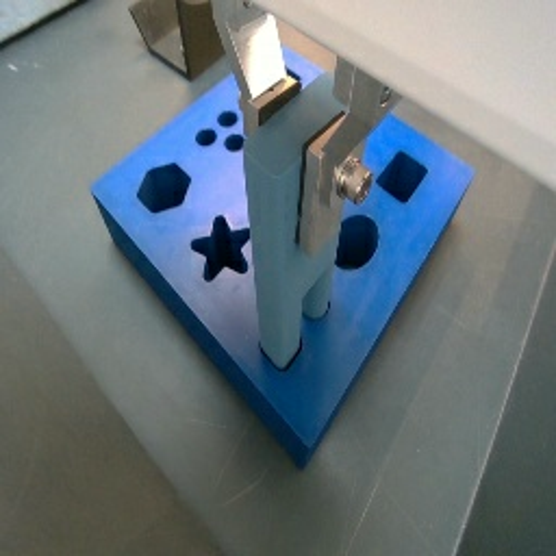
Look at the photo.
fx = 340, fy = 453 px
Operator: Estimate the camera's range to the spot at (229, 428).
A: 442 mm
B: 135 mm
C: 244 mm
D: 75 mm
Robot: C
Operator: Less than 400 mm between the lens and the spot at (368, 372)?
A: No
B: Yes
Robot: B
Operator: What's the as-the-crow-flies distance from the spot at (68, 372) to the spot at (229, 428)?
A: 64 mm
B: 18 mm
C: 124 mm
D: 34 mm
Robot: C
